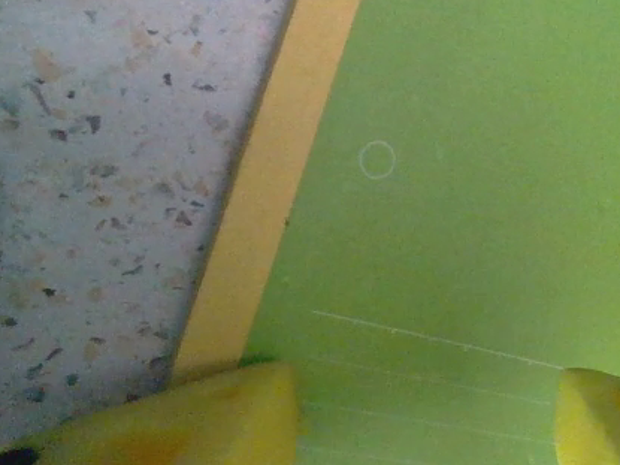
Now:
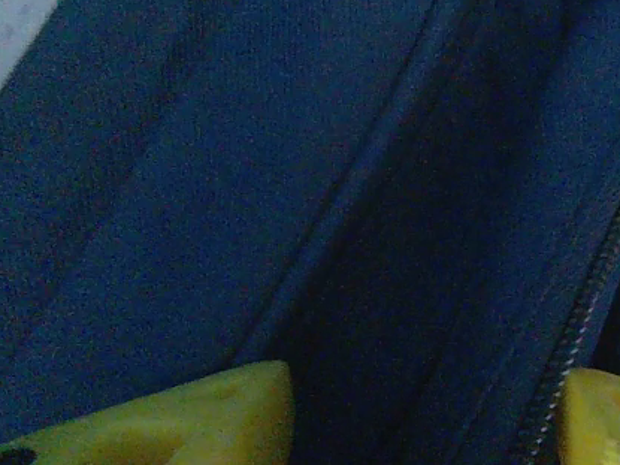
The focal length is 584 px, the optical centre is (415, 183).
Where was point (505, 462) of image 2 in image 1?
moved
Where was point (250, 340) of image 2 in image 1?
moved
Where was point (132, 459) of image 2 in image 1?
on the gripper
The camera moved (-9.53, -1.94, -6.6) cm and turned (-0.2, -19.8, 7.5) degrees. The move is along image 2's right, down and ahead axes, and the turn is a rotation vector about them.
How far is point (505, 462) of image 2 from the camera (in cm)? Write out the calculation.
Match in image 1: it moved, so can't triangulate
Depth by eye ≈ 7.1 cm
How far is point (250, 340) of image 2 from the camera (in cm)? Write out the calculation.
Match in image 1: it moved, so can't triangulate
Depth by eye ≈ 8.0 cm
